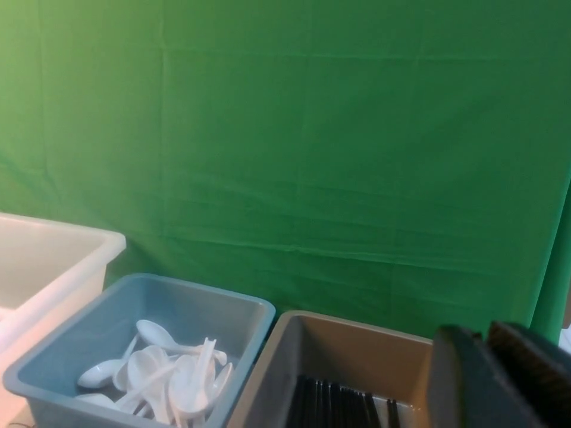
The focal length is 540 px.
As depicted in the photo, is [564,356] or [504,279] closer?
[564,356]

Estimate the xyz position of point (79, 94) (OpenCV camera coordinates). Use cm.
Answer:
(-29.6, -17.2, 78.1)

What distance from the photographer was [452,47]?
0.632 m

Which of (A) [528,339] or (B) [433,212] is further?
(B) [433,212]

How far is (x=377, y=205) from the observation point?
0.704m

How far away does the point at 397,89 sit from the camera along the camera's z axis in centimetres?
66.0

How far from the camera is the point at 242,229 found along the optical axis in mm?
765

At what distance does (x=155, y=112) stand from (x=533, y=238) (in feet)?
1.712

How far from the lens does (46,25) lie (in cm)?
76.8

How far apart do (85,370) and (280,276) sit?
28.1cm

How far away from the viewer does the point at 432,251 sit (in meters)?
0.702

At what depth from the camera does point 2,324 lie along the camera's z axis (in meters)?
0.540

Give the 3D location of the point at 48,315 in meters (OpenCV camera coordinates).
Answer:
(-0.274, 0.118, 0.622)

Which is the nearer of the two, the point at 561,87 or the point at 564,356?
the point at 564,356

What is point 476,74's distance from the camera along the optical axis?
63.2 cm

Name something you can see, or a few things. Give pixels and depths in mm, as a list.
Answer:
- green backdrop (308, 148): 708 mm

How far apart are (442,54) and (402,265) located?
0.880 ft

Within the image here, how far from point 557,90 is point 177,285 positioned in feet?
1.789
